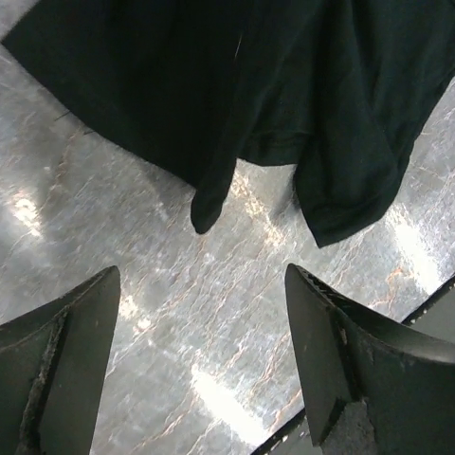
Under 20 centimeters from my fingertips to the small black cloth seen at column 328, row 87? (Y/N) Y.
